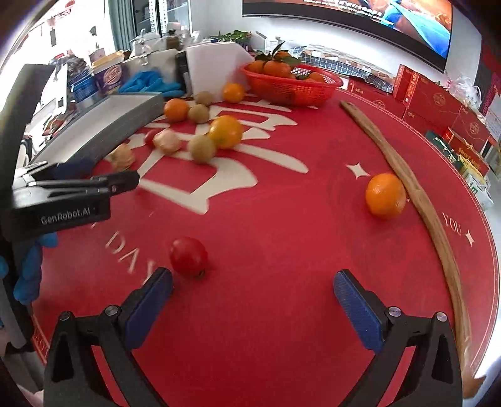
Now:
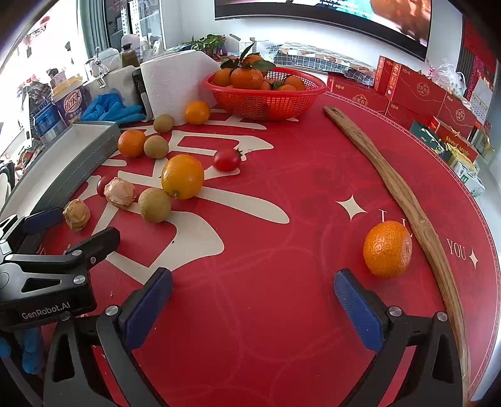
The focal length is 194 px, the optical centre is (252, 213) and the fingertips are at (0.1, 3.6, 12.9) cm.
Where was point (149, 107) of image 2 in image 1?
[189, 85]
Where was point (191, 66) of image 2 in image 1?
[229, 55]
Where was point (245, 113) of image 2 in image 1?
[274, 97]
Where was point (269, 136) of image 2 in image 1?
[293, 116]
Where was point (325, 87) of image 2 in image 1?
[342, 83]
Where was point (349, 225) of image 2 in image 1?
[355, 182]
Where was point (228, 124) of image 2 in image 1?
[259, 105]
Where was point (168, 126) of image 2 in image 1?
[208, 101]
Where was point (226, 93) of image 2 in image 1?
[260, 79]
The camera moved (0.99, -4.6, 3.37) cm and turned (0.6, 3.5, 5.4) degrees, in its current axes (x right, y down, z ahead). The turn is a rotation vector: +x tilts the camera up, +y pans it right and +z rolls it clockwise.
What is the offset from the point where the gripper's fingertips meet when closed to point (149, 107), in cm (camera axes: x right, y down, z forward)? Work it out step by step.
In image 1: (189, 85)
Lens distortion: too large to triangulate
Depth by eye ≈ 21.5 cm
Right of the camera ≈ -14.6 cm
Down from the camera ≈ -15.0 cm
From the fingertips = (right, down, depth) - fingertips = (-14.6, -15.0, 21.5) - (0.1, 3.6, 12.9) = (-14.7, -18.6, 8.6) cm
Between the fingers? no
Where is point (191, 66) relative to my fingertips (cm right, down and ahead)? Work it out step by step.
In image 1: (229, 55)
Lens distortion: too large to triangulate
Depth by eye ≈ 18.0 cm
Right of the camera ≈ -7.6 cm
Down from the camera ≈ -18.3 cm
From the fingertips = (right, down, depth) - fingertips = (-7.6, -18.3, 18.0) - (0.1, 3.6, 12.9) = (-7.7, -21.9, 5.1) cm
Between the fingers? no
